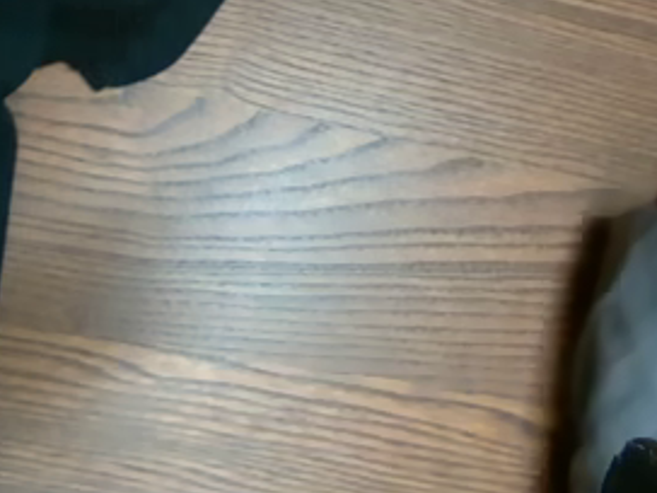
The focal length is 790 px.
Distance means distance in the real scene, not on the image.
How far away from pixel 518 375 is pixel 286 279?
0.438 feet

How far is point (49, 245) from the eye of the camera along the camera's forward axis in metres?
0.352

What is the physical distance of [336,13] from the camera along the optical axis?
0.389m

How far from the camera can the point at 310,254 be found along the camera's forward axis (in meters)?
0.389

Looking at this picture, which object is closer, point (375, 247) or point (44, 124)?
point (44, 124)

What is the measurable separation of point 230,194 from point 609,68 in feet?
0.716

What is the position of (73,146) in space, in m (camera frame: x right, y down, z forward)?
(-0.119, -0.047, 0.354)

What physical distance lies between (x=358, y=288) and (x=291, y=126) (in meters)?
0.087

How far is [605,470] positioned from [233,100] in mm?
261

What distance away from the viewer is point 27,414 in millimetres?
352

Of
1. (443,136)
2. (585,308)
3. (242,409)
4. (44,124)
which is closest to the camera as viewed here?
(44,124)

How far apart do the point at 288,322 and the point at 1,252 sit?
14.0 centimetres

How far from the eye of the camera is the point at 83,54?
34.5 centimetres

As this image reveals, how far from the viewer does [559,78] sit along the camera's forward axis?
42.6cm

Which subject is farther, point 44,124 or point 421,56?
point 421,56

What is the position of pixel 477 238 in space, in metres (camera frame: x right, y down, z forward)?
(0.075, -0.005, 0.415)

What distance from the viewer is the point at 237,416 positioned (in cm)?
38.1

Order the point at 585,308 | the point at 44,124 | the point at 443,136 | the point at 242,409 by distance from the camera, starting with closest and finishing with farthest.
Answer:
the point at 44,124
the point at 242,409
the point at 443,136
the point at 585,308

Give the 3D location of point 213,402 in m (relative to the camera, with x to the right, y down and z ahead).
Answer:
(-0.056, 0.074, 0.378)

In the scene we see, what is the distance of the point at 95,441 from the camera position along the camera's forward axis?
1.188 feet

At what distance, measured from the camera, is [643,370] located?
0.411 m

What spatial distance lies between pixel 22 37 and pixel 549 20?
0.886 feet

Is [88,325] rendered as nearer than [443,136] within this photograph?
Yes
